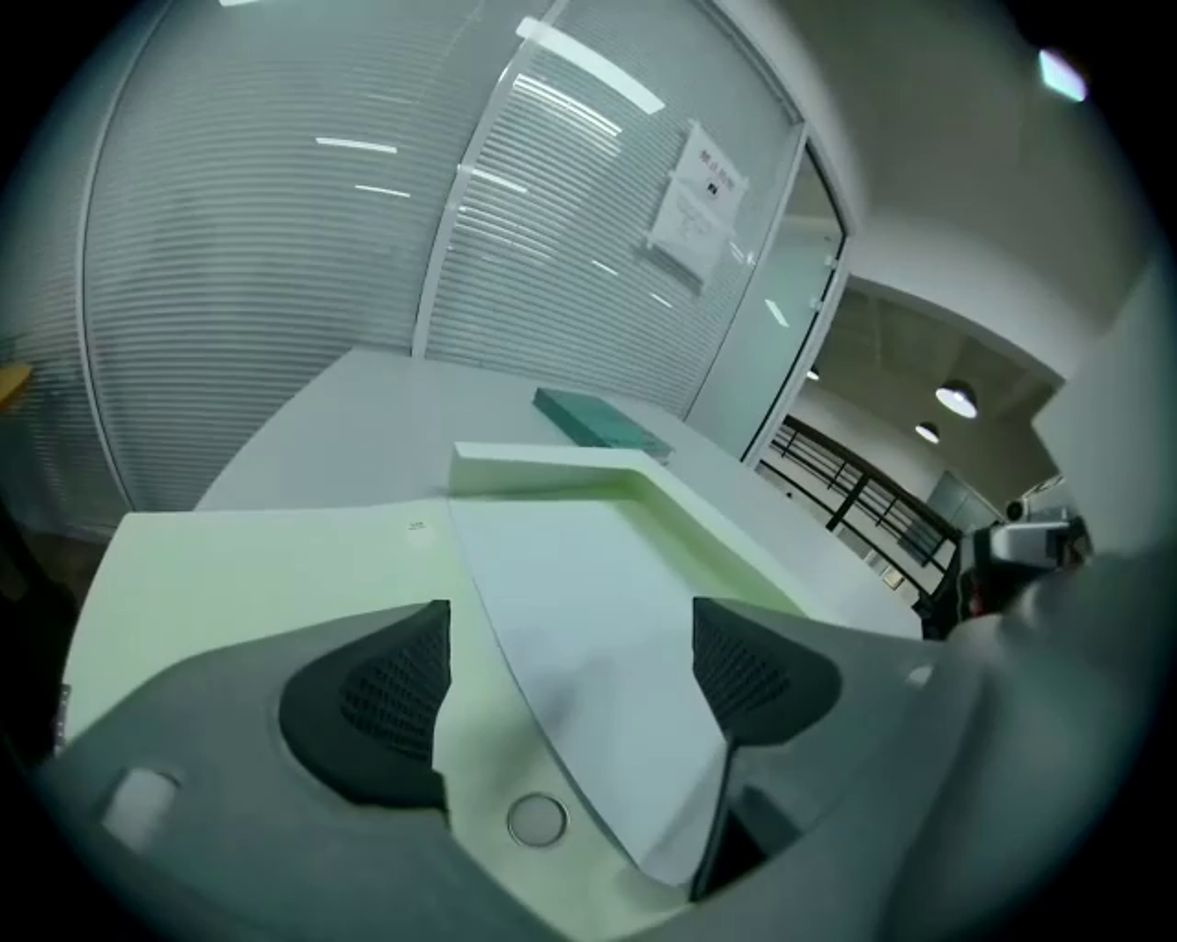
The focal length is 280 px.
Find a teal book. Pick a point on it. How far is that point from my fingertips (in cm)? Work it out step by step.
Where the fingertips would meet: at (607, 596), depth ≈ 11.0 cm
Teal book: at (598, 422), depth ≈ 46.4 cm
Forward = object depth - fingertip depth = 46.4 - 11.0 = 35.4 cm
Right of the fingertips ≈ 1.0 cm
Down from the fingertips ≈ -13.3 cm
Distance = √(forward² + right² + down²) = √(35.4² + 1.0² + (-13.3)²) = 37.8 cm
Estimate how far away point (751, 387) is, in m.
1.42
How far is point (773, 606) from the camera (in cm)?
18.7
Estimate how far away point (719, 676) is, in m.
0.07
